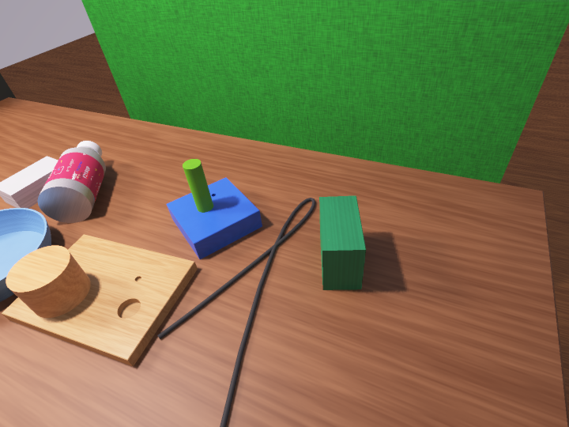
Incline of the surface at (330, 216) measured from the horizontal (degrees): 0 deg
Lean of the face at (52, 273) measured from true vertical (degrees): 89 deg
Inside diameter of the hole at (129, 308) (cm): 1.9 cm
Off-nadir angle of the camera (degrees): 48 deg
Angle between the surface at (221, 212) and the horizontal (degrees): 0 deg
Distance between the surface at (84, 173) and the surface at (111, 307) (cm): 17.9 cm
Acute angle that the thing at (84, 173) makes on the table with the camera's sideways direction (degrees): 79 deg
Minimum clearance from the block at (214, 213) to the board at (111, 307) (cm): 1.0 cm
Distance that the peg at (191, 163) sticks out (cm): 5.4 cm
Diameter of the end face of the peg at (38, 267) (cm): 4.8 cm
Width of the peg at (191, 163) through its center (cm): 1.7 cm
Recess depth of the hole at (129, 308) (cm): 0.6 cm
